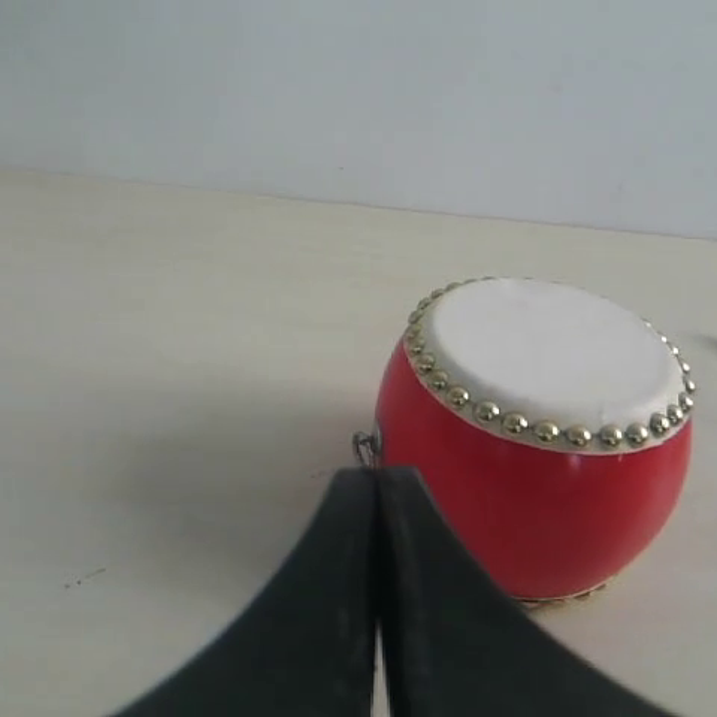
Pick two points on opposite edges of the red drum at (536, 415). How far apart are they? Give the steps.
Real span ≈ 13.8 cm
Endpoints: (423, 302), (655, 534)
Span in the image = √((655 - 423)² + (534 - 302)²) = 328 px
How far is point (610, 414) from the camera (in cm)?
27.8
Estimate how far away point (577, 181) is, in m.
0.665
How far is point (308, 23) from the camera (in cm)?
59.7
